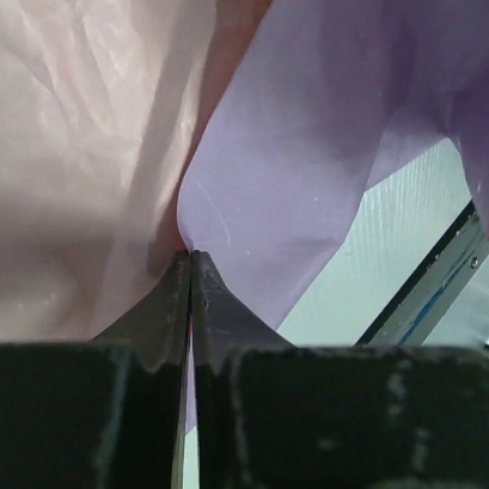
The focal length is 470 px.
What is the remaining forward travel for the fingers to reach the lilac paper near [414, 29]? 3.2 in
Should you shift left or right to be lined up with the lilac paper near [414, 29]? right
